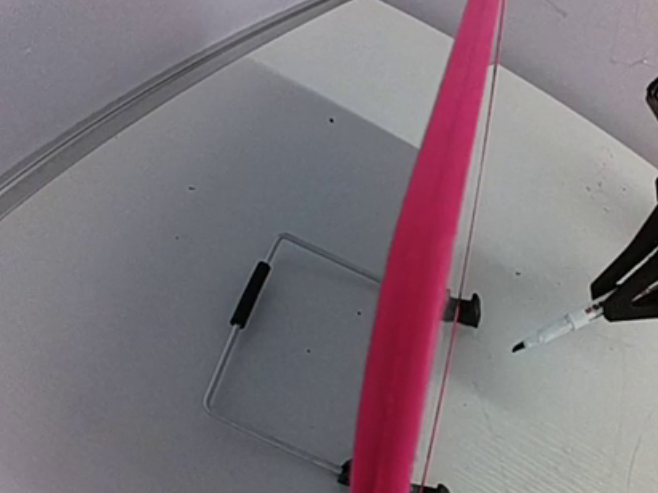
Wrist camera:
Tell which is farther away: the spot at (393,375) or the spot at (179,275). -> spot at (179,275)
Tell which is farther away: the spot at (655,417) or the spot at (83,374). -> spot at (655,417)
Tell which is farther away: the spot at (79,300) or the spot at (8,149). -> spot at (8,149)
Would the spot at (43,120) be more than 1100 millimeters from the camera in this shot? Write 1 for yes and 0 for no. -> 0
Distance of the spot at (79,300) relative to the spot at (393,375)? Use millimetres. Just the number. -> 362
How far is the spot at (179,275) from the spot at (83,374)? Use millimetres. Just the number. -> 105
